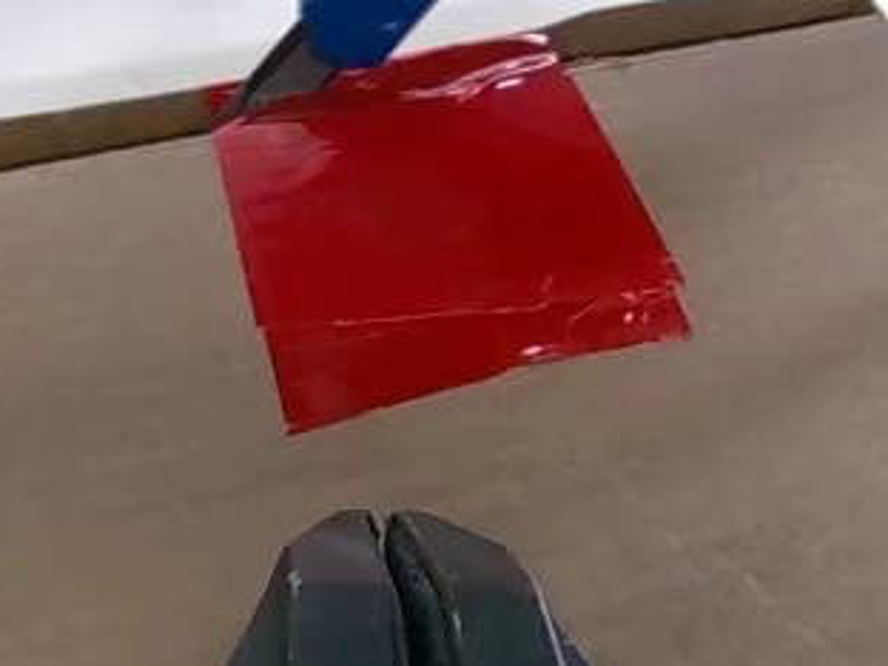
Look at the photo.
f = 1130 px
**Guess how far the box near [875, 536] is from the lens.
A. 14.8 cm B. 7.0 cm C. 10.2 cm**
C

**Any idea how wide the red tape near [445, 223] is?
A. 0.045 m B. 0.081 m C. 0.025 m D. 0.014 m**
A

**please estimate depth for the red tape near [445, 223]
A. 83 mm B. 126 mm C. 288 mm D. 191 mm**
B

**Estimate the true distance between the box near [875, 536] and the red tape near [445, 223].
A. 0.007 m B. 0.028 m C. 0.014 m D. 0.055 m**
D

